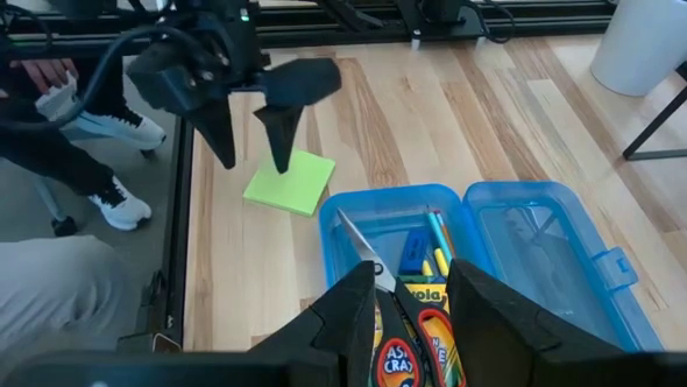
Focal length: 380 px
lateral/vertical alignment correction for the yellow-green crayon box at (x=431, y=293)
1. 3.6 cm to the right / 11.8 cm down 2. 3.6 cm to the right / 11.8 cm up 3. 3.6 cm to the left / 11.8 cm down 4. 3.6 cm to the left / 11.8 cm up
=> 1
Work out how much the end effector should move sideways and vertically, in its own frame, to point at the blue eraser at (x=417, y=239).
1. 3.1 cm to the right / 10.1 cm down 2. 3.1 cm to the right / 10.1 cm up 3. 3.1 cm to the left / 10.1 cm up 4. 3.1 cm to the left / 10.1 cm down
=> 1
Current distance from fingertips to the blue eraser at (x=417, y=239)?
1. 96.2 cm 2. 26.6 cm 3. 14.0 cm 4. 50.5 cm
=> 2
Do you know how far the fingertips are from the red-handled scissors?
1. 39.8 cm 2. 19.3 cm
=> 2
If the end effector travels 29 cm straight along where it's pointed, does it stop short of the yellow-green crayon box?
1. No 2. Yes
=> 1
